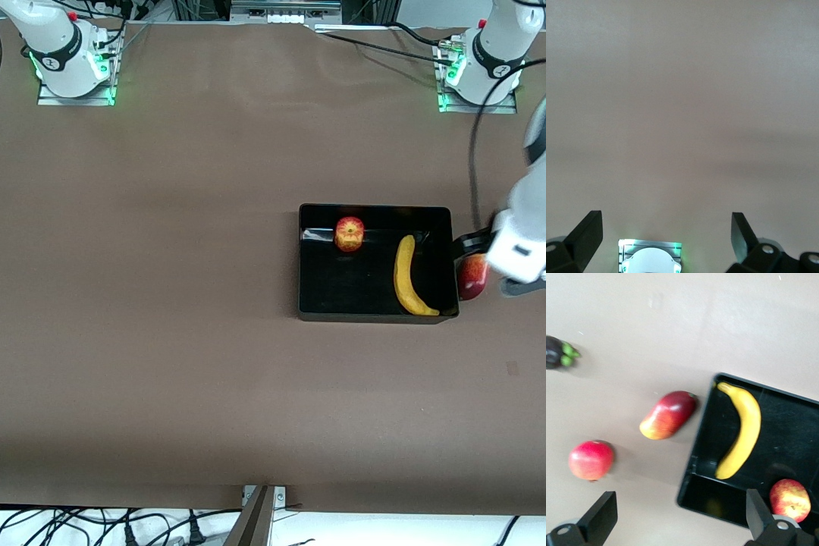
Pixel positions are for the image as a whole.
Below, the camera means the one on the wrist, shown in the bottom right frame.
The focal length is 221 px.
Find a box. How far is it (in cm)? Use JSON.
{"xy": [811, 438], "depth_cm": 42.0}
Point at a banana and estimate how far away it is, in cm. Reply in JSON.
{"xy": [742, 428], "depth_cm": 39.5}
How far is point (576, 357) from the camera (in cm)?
43.4
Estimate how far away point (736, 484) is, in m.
0.464
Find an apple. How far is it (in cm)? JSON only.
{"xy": [789, 499], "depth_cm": 39.0}
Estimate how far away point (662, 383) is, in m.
0.429
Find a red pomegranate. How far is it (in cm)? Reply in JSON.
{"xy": [591, 459], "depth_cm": 42.6}
